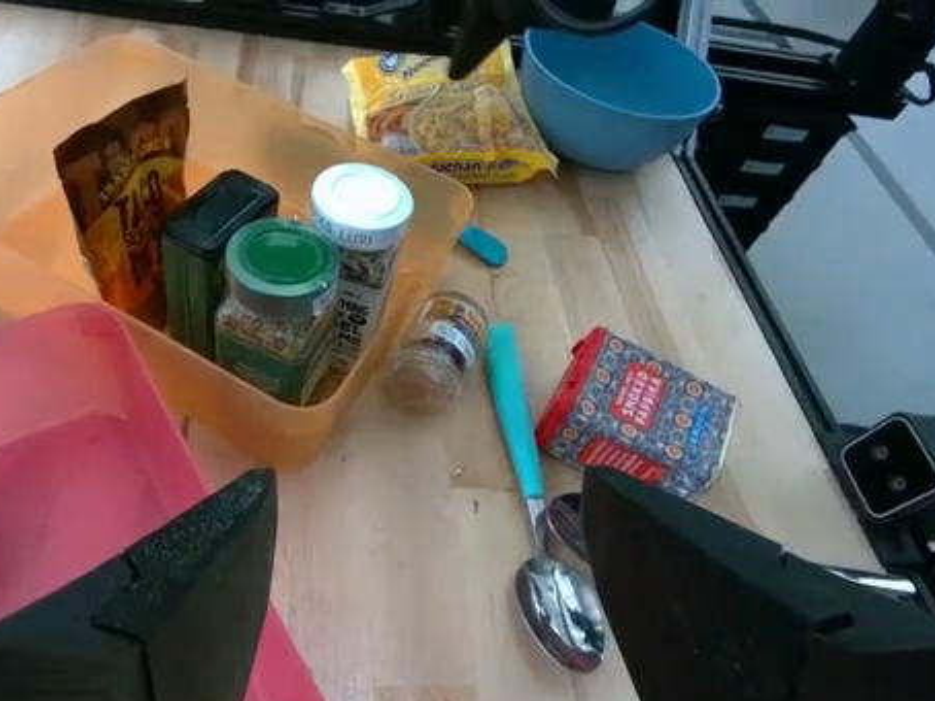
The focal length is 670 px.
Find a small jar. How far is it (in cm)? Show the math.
Pixel: (439, 353)
Opposite edges: (407, 409), (470, 300)
Span in the image = sqrt((470 - 407)**2 + (409 - 300)**2) = 126 px
True span ~ 6.7 cm
Distance = focal length * true span / span in the image = 670 * 6.7 / 126 = 35.6 cm
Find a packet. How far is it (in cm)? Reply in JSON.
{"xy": [120, 157], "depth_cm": 28.8}
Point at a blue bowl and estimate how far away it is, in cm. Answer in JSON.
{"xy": [622, 116], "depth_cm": 45.3}
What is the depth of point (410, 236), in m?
0.412
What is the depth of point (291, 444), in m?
0.303
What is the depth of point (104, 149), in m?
0.278
